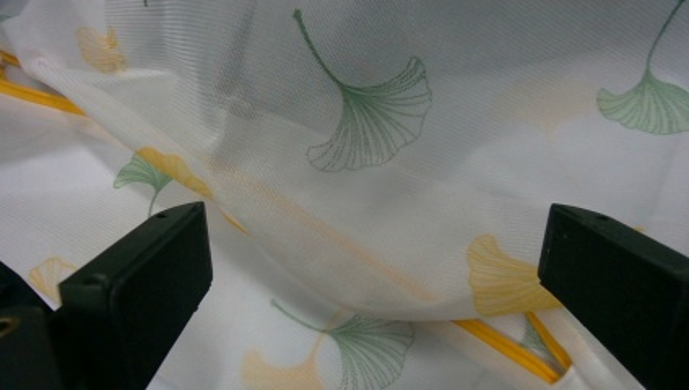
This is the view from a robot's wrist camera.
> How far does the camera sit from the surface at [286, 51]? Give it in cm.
Around 18.0 cm.
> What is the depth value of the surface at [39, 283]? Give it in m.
Around 0.177 m.
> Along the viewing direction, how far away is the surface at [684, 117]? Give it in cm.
Around 16.4 cm.
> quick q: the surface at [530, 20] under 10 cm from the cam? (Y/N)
N.
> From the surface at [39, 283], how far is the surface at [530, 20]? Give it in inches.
Around 11.3 in.
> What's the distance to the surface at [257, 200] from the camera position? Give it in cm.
Around 17.7 cm.
